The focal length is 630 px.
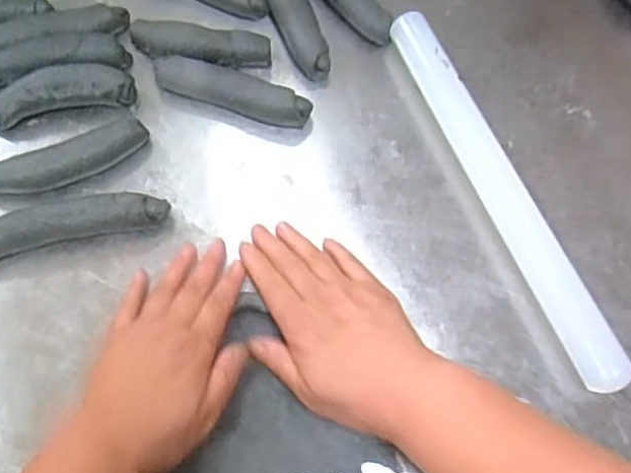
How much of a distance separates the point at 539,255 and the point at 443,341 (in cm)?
9.2

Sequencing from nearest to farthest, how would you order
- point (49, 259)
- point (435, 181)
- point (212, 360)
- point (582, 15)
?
1. point (212, 360)
2. point (49, 259)
3. point (435, 181)
4. point (582, 15)

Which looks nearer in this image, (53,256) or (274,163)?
(53,256)

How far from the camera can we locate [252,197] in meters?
0.484

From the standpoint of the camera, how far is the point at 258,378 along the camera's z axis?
16.78 inches

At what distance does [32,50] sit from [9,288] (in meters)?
0.199

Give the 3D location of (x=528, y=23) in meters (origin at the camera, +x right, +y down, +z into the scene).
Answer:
(0.184, -0.185, 0.559)

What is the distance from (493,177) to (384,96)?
0.370ft

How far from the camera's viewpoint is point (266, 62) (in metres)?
0.519

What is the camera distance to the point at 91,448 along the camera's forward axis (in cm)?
34.5

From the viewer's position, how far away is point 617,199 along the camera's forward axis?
49.3 cm

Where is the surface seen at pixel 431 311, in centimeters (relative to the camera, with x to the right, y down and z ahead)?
(8.0, 5.2, 45.1)

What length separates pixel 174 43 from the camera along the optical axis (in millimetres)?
506

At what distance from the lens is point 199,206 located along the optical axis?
47.8 centimetres

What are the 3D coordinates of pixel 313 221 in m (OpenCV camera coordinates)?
(-0.002, -0.011, 0.478)

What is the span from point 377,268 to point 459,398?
0.414ft

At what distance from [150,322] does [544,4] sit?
0.434m

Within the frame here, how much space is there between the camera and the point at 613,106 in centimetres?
52.5

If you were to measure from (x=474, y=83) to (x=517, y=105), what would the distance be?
3.9 centimetres

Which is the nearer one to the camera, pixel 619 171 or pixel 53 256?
pixel 53 256

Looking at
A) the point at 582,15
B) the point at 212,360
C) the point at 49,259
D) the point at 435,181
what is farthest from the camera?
the point at 582,15

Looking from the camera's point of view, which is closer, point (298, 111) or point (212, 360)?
point (212, 360)

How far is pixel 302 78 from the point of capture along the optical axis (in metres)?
0.525
